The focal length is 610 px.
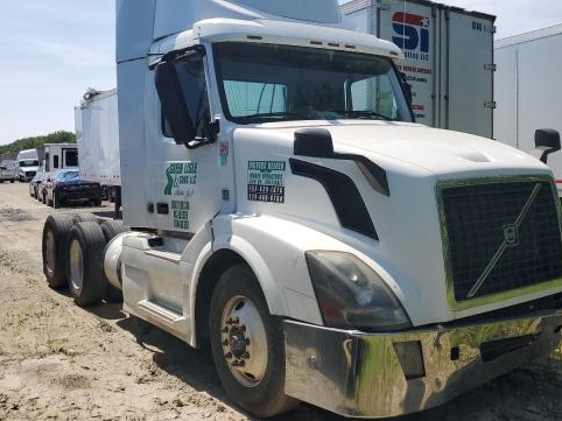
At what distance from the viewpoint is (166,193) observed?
5.44 meters

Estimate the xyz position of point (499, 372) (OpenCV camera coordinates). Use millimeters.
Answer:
(1334, 988, 3702)

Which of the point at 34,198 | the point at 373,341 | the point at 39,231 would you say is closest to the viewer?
the point at 373,341

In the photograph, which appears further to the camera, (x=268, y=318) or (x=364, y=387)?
(x=268, y=318)

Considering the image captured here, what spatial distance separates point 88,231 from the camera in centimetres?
743

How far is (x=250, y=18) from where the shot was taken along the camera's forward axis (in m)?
5.03

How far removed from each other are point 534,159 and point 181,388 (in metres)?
3.11

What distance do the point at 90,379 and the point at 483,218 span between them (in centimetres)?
334

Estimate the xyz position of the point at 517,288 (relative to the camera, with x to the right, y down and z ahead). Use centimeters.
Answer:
(146, 48, 371)

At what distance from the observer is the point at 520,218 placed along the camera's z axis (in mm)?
3779

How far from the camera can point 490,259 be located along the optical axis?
3.58m

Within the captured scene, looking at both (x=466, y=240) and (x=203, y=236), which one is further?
(x=203, y=236)

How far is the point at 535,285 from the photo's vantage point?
3817 mm

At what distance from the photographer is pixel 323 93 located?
189 inches

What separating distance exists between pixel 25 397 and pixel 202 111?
2.50 meters

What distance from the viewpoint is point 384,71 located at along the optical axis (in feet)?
17.1

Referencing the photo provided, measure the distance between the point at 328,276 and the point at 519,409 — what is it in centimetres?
188

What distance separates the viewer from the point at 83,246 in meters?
7.38

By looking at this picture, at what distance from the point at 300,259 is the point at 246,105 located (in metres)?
1.58

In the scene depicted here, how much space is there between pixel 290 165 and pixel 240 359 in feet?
4.37

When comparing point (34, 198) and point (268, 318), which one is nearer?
point (268, 318)

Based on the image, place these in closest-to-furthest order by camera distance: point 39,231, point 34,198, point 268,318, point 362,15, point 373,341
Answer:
point 373,341 → point 268,318 → point 362,15 → point 39,231 → point 34,198

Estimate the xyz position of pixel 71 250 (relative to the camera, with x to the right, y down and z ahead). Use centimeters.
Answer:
(-265, 50, 787)
